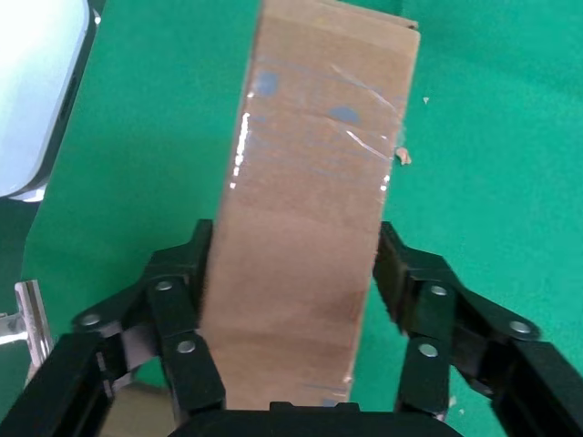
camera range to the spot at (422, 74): 380 mm
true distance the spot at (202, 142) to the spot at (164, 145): 35 mm
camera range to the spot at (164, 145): 355 mm
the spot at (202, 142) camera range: 357 mm
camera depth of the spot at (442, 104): 380 mm
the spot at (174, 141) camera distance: 355 mm
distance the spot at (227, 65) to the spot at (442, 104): 204 mm
